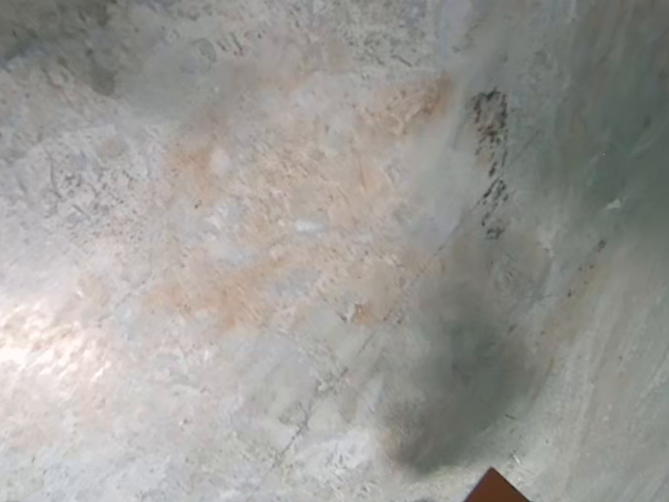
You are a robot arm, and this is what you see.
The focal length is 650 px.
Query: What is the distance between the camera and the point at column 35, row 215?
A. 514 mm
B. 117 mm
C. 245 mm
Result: B
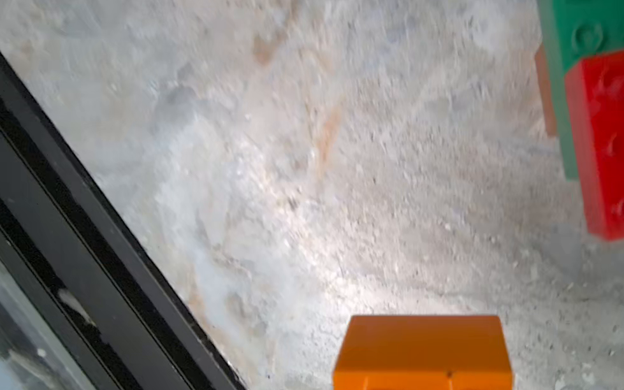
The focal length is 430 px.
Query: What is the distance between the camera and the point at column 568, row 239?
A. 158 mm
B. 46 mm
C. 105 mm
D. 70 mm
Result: A
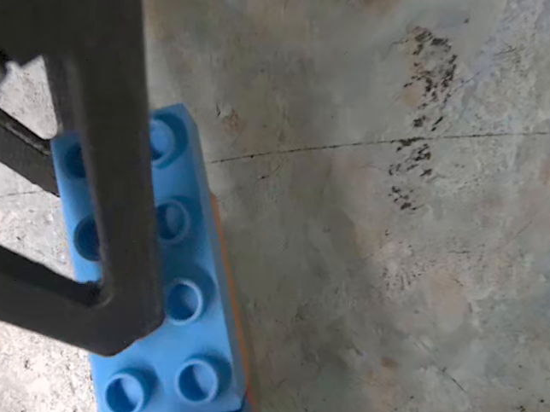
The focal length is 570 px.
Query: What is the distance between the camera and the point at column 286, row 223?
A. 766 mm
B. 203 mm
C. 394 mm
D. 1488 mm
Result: B
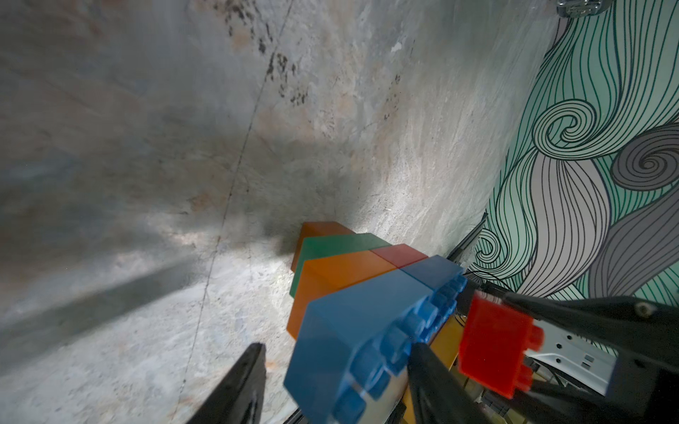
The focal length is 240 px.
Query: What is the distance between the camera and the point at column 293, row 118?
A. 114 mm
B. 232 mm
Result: A
